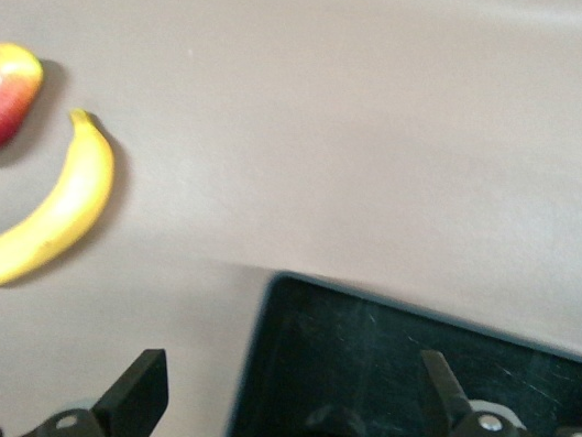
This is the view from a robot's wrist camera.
Query: Is the separation between the banana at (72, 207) and the tool tip below 0.2 metres?
A) Yes B) No
Result: B)
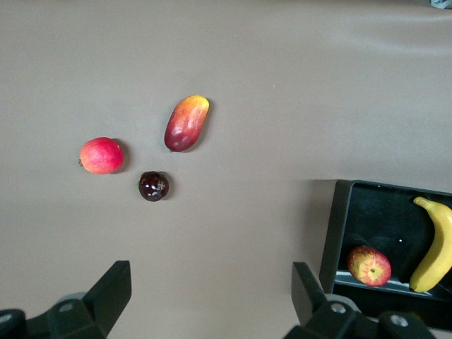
Query: Is the separation between the pinkish-red round fruit at (101, 153) and the tool tip below 0.27 metres?
A) No B) Yes
Result: A)
